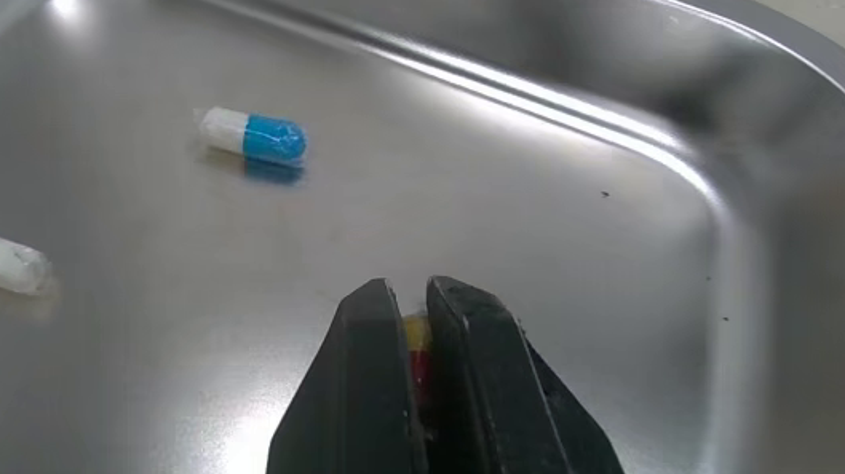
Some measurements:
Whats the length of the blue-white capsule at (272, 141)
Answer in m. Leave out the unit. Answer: 0.020
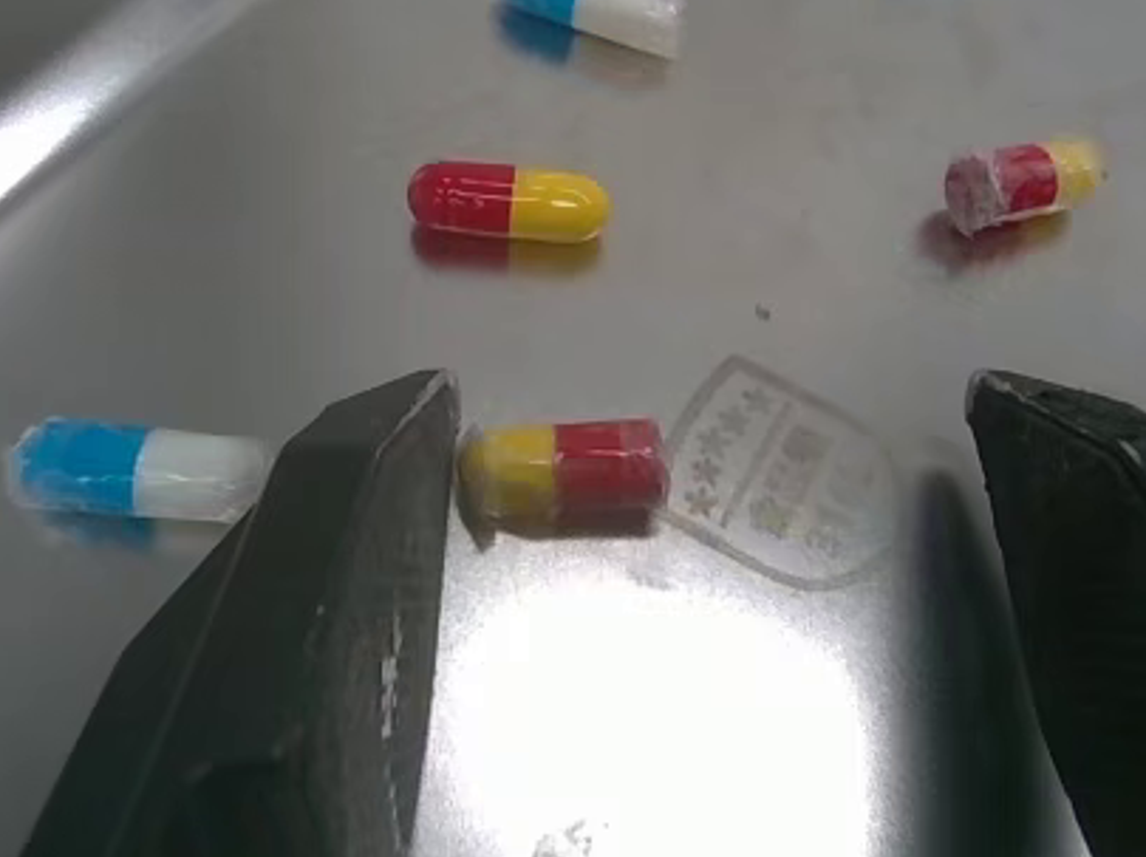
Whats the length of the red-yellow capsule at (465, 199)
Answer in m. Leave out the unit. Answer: 0.020
